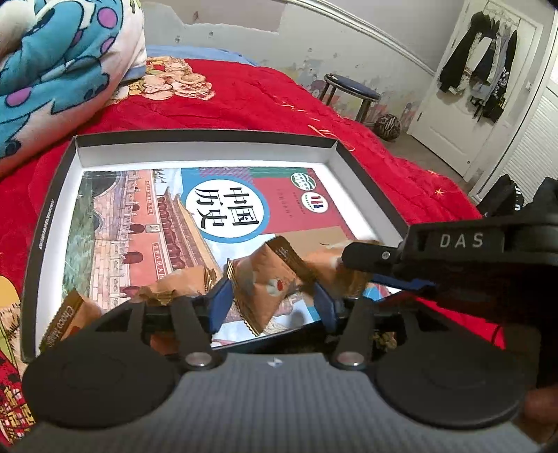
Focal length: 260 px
Guess how far the white door at (452,127) is from the lens. In meters, please. Round it. (Use "NOT_FOUND" if it's out of view.)
About 2.15 metres.

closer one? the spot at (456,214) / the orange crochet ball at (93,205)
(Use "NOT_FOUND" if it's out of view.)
NOT_FOUND

Could you tell me how far apart the stool at (352,91) and the spot at (484,147) really are? In meters, please. Round it. (Use "NOT_FOUND" if it's out of view.)
About 1.91 metres.

I'm trying to figure out if the spot at (443,61) or the shallow black box at (206,137) is closer to the camera. Which? (Use "NOT_FOUND" if it's out of view.)
The shallow black box at (206,137).

Which is the closer of the two, the spot at (227,264) or the spot at (246,212)?
The spot at (227,264).

Which sits in front relative to the camera, the spot at (227,212) or the spot at (330,304)?
The spot at (330,304).

